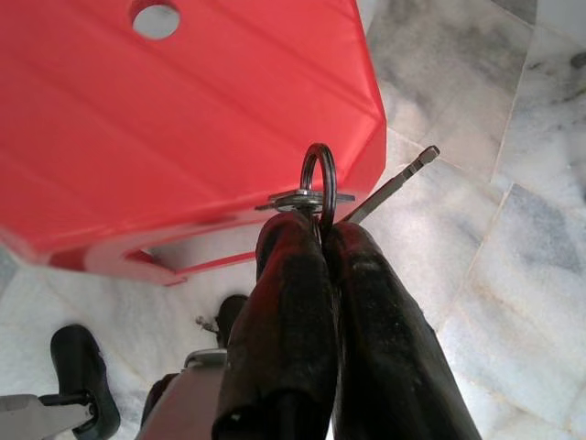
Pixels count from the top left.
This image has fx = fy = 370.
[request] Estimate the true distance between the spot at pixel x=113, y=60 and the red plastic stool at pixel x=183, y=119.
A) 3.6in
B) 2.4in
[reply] B
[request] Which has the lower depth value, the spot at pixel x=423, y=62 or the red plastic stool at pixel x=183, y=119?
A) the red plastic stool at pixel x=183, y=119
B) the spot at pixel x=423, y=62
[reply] A
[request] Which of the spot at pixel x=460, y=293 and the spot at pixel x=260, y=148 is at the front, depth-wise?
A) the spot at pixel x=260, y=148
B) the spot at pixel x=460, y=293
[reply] A
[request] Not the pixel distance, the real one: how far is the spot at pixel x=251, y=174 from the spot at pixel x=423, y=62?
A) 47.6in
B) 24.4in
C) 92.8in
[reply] B
